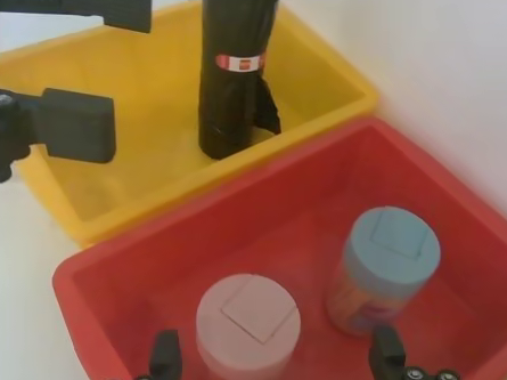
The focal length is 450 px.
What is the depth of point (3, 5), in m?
0.160
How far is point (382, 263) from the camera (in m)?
0.233
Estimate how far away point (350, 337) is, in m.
0.295
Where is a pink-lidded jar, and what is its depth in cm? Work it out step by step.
Pixel: (246, 338)
Endpoints: (197, 338), (297, 338)
Span in the image = 297 - 197 = 100 px
Physical span ≈ 4.6 cm
Depth = focal length × physical span / span in the image = 450 × 4.6 / 100 = 20.7 cm
